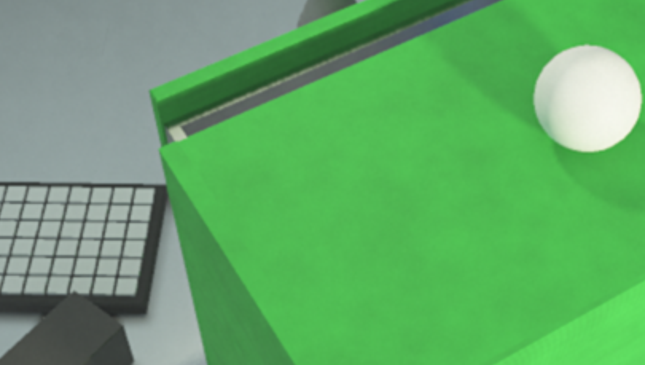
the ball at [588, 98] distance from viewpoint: 70 cm
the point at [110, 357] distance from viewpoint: 98 cm
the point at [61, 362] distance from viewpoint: 95 cm
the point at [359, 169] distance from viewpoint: 75 cm
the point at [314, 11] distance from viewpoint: 102 cm
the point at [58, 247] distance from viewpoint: 107 cm
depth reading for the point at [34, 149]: 116 cm
